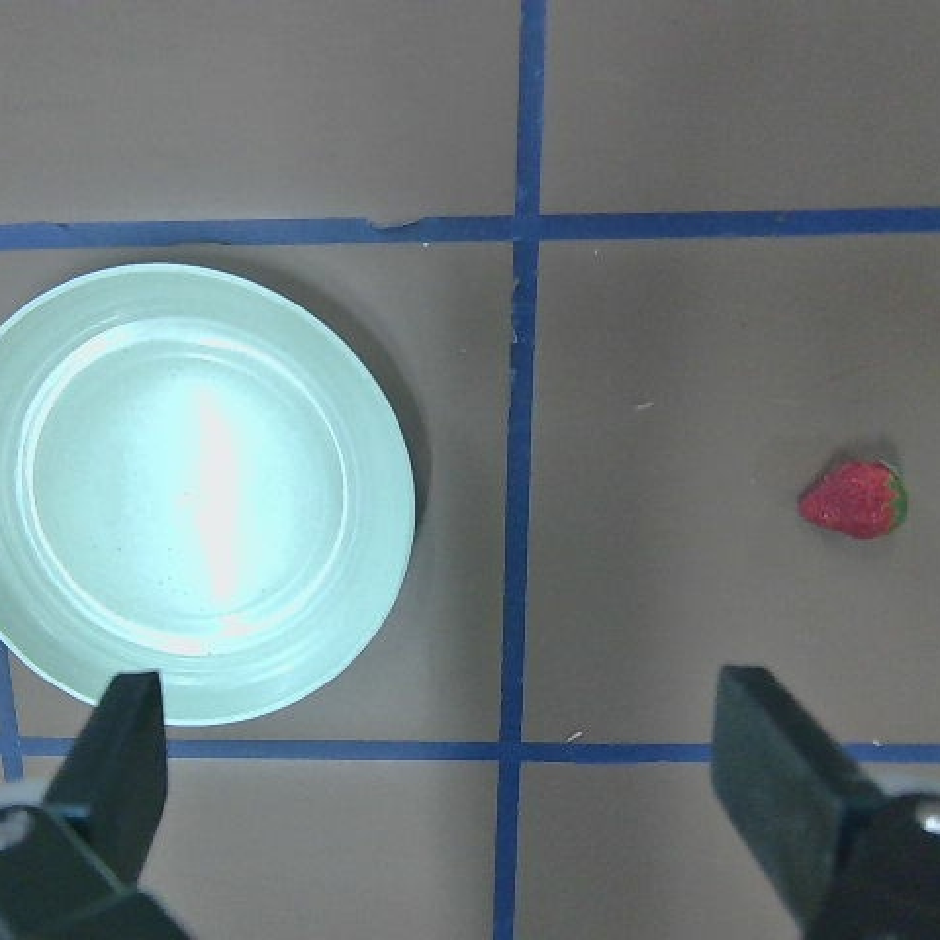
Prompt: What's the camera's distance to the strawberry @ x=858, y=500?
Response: The camera is 14 inches from the strawberry @ x=858, y=500.

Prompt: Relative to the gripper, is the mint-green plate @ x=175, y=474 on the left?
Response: Yep

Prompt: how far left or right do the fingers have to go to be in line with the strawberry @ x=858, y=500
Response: It's 7 inches to the right.

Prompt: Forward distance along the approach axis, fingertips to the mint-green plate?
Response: 9 inches in the pointing direction.

